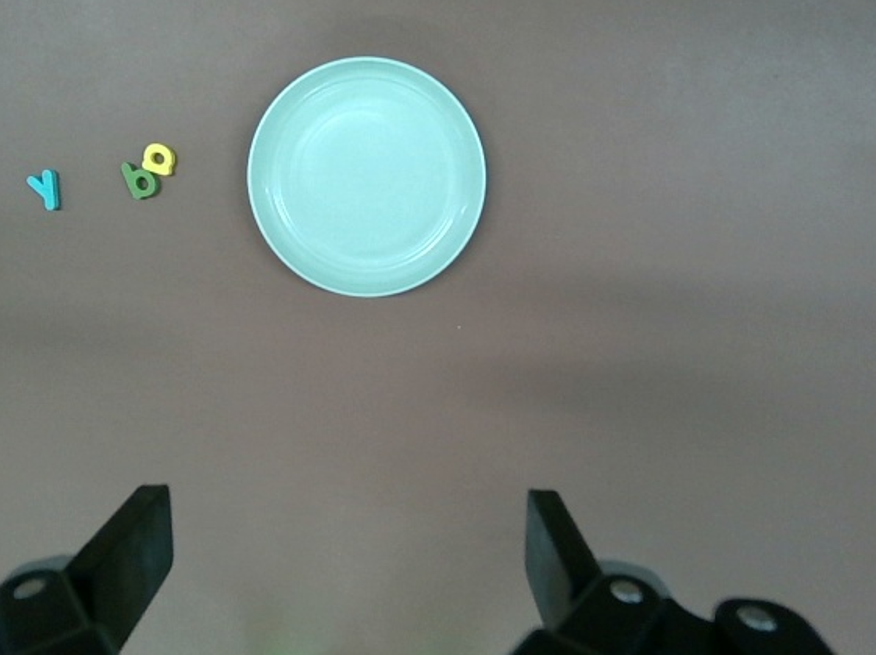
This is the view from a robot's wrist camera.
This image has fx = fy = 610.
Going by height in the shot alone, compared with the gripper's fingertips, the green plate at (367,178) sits higher.
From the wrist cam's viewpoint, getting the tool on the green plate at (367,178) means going up.
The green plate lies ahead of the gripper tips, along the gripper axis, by 14.6 inches.
